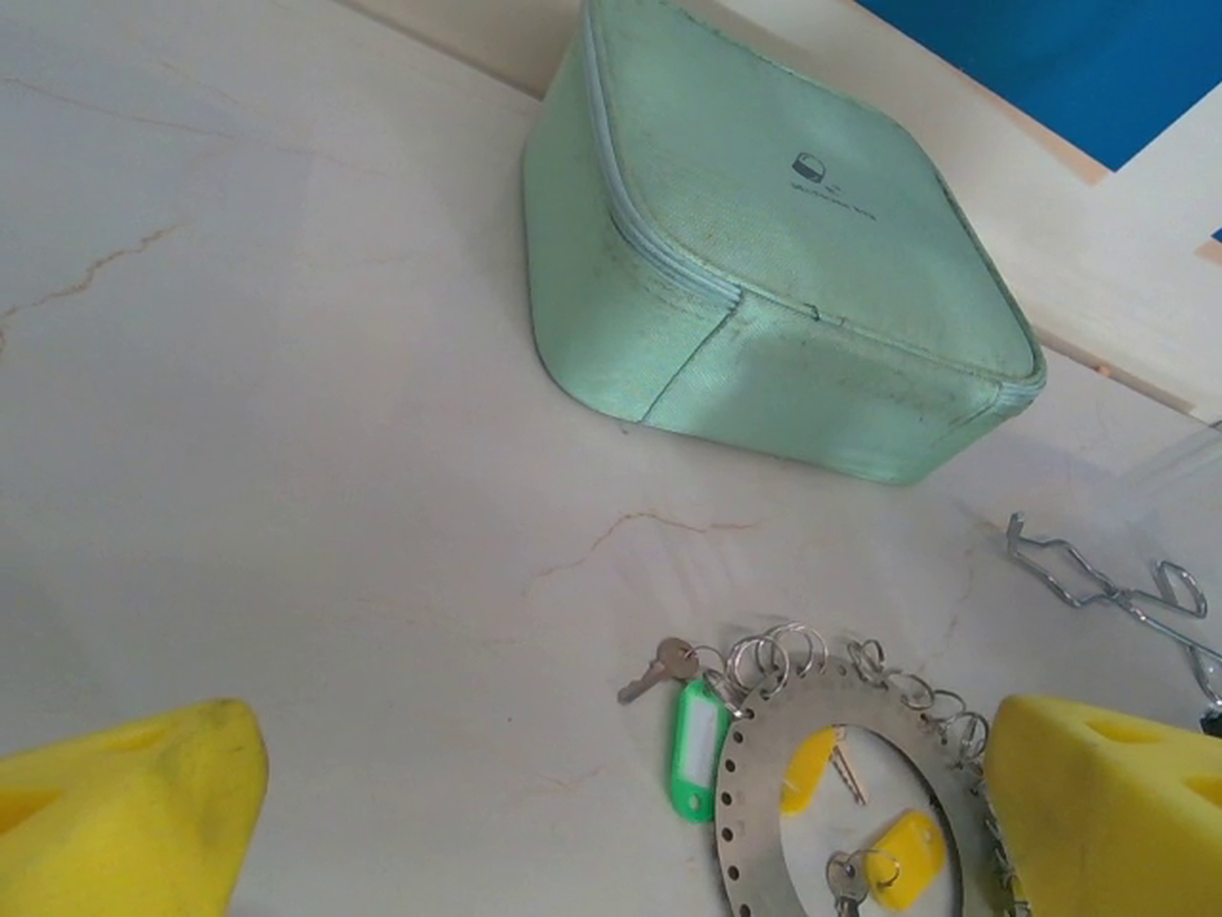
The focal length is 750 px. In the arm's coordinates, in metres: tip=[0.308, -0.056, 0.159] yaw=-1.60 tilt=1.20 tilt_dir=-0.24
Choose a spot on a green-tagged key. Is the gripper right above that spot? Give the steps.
Green-tagged key: at (697, 746)
Spot straight below the gripper: (352, 912)
Error right in the image ≈ 0.107 m
Error up in the image ≈ 0.058 m
Image right, in the arm's axes = (cos(yaw), sin(yaw)) = (cos(-1.60), sin(-1.60)) = (-0.029, -1.000)
Image up, in the arm's axes = (-sin(yaw), cos(yaw)) = (1.000, -0.029)
Move = error right * image right + error up * image up = 0.107 * (-0.029, -1.000) + 0.058 * (1.000, -0.029) = (0.055, -0.109) m
Goal = tip + move = (0.308, -0.056) + (0.055, -0.109) = (0.363, -0.165) m
Length of the move = sqrt(0.055^2 + (-0.109)^2) = 0.122 m
Lined up (within 0.02 m)? 0.122 >= 0.02, so no
